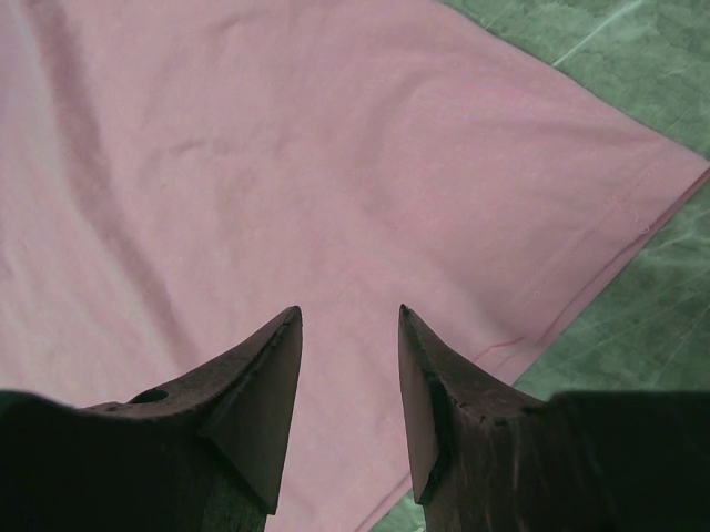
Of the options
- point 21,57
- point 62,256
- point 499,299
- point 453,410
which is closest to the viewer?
point 453,410

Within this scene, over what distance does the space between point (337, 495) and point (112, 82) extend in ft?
0.912

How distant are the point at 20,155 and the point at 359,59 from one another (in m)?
0.220

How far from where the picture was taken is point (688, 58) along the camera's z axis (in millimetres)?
180

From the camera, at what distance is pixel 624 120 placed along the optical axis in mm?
190

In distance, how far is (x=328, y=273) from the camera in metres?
0.239

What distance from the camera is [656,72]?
18.4 cm

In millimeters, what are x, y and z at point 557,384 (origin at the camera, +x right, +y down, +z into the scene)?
(100, 62, 225)

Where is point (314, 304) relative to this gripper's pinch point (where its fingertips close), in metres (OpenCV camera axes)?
(-0.022, 0.004, 0.096)

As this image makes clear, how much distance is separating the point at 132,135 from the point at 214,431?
0.230 meters

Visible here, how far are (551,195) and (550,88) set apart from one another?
0.048 meters

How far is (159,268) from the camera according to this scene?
0.860 ft

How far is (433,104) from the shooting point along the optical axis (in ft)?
0.677

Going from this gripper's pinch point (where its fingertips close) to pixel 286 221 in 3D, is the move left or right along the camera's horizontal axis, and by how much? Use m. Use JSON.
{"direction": "left", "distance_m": 0.036}

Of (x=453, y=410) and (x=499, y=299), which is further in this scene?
(x=499, y=299)

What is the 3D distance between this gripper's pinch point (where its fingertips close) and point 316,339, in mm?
107

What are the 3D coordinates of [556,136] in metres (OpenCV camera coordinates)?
(0.088, -0.058, 0.198)

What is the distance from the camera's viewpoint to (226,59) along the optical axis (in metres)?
0.223

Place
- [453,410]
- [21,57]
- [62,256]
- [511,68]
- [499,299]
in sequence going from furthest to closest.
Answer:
1. [62,256]
2. [21,57]
3. [499,299]
4. [511,68]
5. [453,410]

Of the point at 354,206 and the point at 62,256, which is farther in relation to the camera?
the point at 62,256

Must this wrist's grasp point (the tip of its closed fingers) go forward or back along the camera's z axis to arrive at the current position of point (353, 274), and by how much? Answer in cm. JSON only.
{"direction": "forward", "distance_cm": 8.7}

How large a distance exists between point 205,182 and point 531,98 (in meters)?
0.173

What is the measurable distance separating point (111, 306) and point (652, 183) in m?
0.310

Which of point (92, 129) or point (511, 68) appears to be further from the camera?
point (92, 129)

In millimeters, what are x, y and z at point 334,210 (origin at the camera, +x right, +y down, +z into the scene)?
(-15, -28, 229)

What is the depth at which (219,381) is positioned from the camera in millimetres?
84

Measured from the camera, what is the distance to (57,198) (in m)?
0.267
